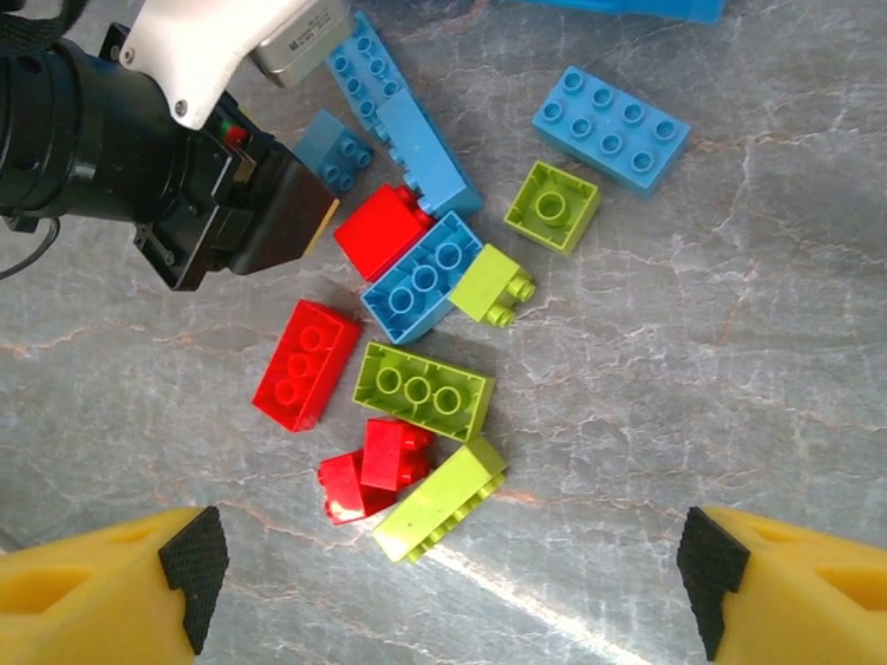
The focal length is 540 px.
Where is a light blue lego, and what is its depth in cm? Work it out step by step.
Position in the image: (602, 125)
Opposite edges: (550, 94), (671, 164)
Size in pixels = sqrt((671 - 550)^2 + (164 - 94)^2) = 140 px
Physical size: about 6.5 cm
Distance from the camera = focal length * physical size / size in pixels = 540 * 6.5 / 140 = 25.1 cm
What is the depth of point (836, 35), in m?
0.231
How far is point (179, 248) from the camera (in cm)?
21.1
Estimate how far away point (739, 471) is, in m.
0.232
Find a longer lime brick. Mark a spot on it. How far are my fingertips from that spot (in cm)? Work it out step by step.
Where the fingertips would meet: pixel (451, 531), depth: about 9.3 cm
Longer lime brick: pixel (430, 394), depth: about 26.0 cm
Ahead = object depth - fingertip depth = 26.0 - 9.3 = 16.7 cm
Right of the fingertips: about -0.9 cm
Down from the fingertips: about -0.4 cm
Total distance = sqrt(ahead^2 + right^2 + down^2) = sqrt(16.7^2 + (-0.9)^2 + (-0.4)^2) = 16.7 cm
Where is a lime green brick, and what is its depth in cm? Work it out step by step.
Position in the image: (469, 477)
Opposite edges: (385, 553), (496, 452)
Size in pixels = sqrt((496 - 385)^2 + (553 - 452)^2) = 150 px
Physical size: about 6.9 cm
Distance from the camera = focal length * physical size / size in pixels = 540 * 6.9 / 150 = 24.8 cm
